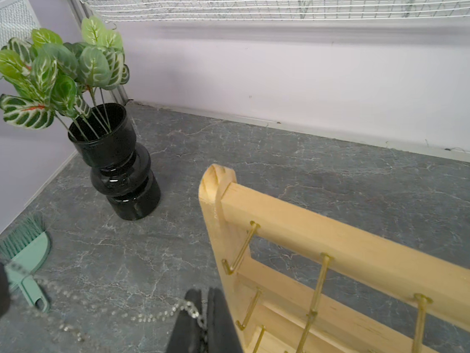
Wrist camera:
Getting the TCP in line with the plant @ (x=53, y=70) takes 7 in left and 0 in up.
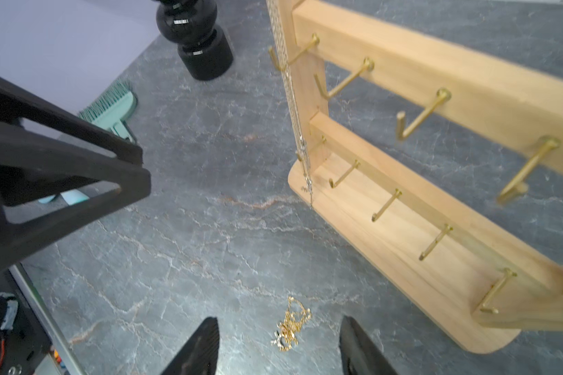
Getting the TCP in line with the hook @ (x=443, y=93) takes 3 in right and 3 in up.
